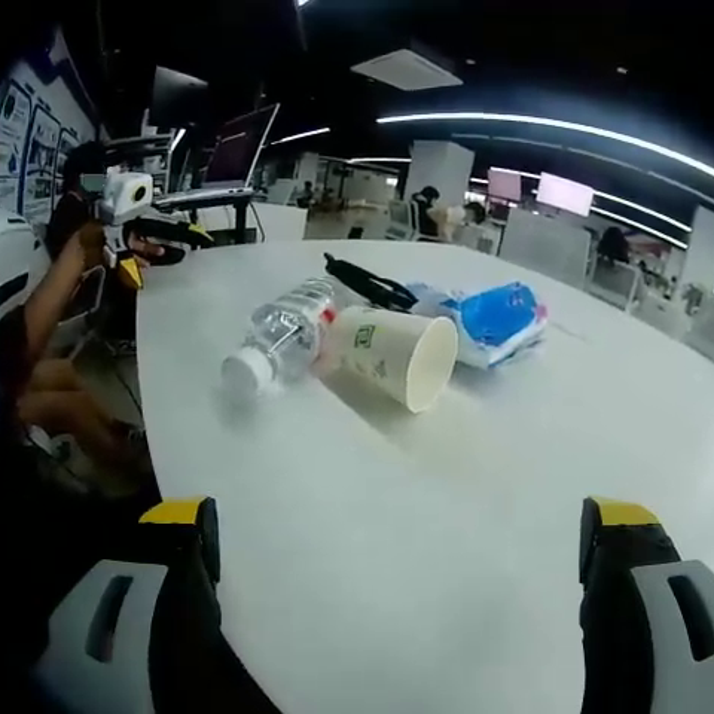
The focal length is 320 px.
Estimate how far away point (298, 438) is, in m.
0.194
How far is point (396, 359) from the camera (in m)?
0.207
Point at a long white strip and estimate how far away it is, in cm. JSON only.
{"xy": [494, 118], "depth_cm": 326.8}
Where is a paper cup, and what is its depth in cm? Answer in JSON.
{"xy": [405, 353], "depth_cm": 20.3}
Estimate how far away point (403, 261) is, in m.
0.734
